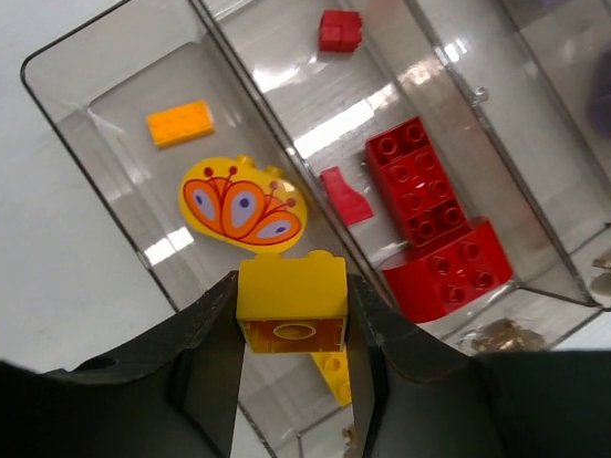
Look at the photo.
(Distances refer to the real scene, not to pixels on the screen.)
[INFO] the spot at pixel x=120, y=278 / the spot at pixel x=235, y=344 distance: 0.143 m
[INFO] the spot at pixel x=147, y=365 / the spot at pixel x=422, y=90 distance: 0.201 m
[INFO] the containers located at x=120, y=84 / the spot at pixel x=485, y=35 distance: 0.210 m
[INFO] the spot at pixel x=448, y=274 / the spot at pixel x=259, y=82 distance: 0.146 m
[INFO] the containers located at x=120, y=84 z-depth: 0.238 m
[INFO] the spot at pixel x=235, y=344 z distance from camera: 0.122 m
